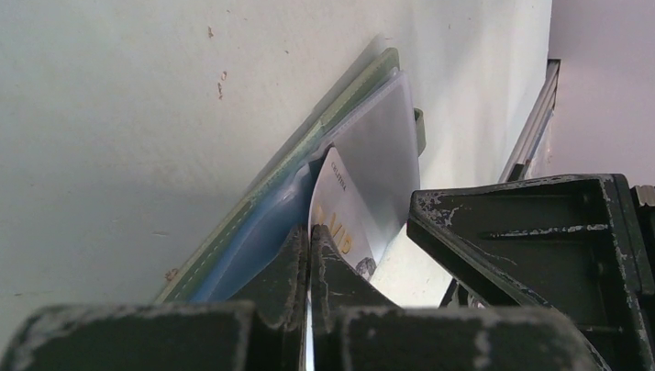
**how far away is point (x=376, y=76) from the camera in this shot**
17.6 cm.

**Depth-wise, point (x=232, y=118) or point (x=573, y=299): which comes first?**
Point (x=232, y=118).

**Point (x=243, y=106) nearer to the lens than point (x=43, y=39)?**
No.

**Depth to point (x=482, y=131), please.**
34.9 cm.

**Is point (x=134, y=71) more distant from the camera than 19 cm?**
No.

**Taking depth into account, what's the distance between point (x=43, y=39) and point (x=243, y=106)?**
5.6 cm.

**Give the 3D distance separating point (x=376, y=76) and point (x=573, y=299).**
12.4 cm.

